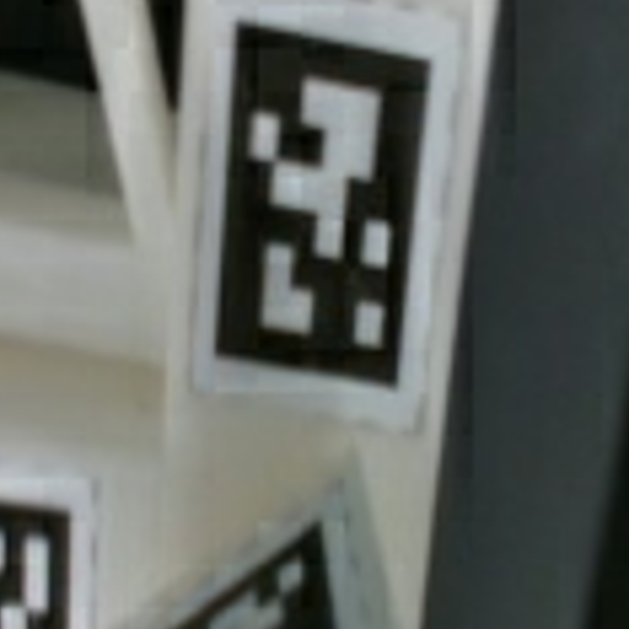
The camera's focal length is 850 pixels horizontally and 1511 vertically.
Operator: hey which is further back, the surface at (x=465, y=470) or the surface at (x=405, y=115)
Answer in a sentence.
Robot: It would be the surface at (x=465, y=470).
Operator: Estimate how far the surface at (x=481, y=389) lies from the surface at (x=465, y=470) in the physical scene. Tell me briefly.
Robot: Roughly 12 millimetres.
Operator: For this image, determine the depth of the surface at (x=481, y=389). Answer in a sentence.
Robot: I'd estimate 203 millimetres.
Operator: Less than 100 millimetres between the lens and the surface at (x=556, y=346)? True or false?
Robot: false
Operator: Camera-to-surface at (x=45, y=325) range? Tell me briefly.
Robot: Somewhere near 110 millimetres.
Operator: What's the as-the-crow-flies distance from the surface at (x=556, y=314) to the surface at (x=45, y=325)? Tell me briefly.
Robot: Just about 129 millimetres.
